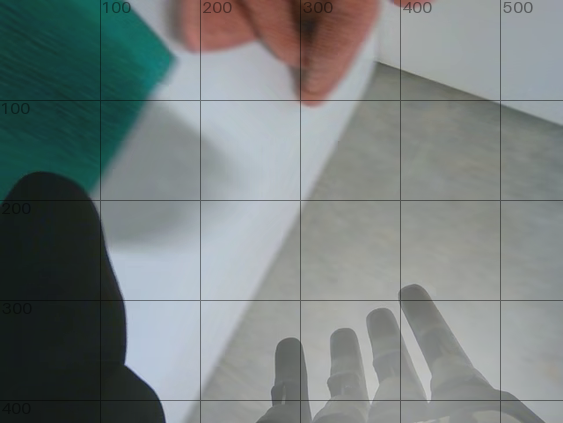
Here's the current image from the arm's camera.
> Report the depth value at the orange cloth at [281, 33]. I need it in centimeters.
approx. 21.2 centimetres
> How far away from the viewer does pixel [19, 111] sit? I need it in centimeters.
approx. 12.3 centimetres
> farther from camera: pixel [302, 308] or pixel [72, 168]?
pixel [302, 308]
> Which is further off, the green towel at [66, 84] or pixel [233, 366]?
pixel [233, 366]
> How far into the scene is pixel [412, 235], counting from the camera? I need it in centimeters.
approx. 52.5 centimetres
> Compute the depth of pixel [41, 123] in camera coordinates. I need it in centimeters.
approx. 13.1 centimetres
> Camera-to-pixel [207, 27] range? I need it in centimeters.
approx. 17.5 centimetres
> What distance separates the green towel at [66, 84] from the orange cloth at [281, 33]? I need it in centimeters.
approx. 13.0 centimetres
